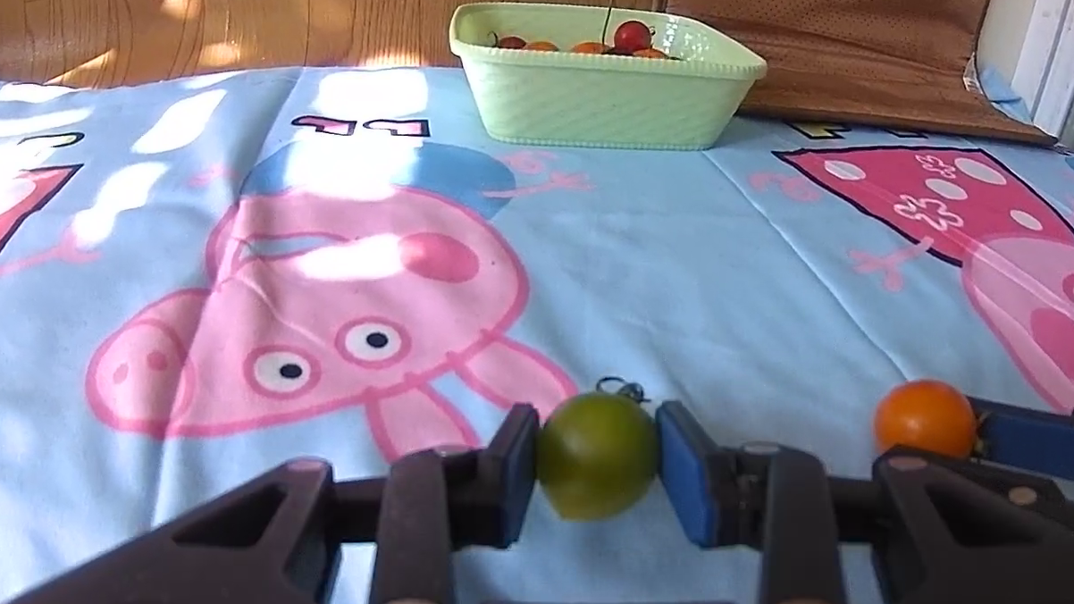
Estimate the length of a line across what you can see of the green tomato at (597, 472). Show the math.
True span ≈ 2.8 cm
Endpoints: (597, 392), (597, 519)
Span in the image = 519 - 392 = 127 px
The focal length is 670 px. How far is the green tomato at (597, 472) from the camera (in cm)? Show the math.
Distance from the camera = focal length · true span / span in the image = 670 · 2.8 / 127 = 14.8 cm
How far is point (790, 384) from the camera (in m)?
0.211
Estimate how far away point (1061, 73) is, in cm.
61.8
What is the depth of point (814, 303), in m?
0.251
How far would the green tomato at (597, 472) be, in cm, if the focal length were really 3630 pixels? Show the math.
Distance from the camera = focal length · true span / span in the image = 3630 · 2.8 / 127 = 80.0 cm
